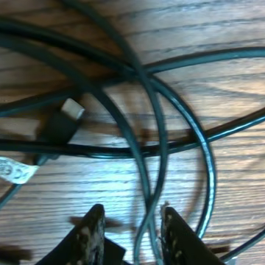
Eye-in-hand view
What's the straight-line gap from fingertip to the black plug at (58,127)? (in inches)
Roughly 1.9 in.
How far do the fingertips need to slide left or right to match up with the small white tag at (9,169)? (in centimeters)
Estimate: 5.1 cm to the left.
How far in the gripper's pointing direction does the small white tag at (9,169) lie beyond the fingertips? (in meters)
0.011 m in the pointing direction.
